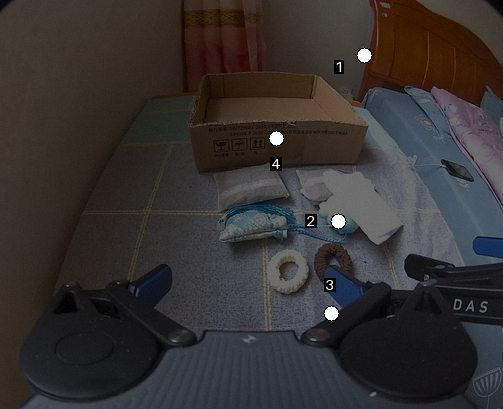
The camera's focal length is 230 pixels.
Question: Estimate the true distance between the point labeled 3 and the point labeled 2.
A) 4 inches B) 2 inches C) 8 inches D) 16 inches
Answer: A

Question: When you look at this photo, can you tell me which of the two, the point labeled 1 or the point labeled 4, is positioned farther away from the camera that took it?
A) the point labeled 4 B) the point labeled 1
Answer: B

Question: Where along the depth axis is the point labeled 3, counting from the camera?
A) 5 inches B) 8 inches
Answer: B

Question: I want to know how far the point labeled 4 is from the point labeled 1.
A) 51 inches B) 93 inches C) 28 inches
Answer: A

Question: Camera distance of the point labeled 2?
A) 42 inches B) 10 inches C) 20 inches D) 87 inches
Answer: B

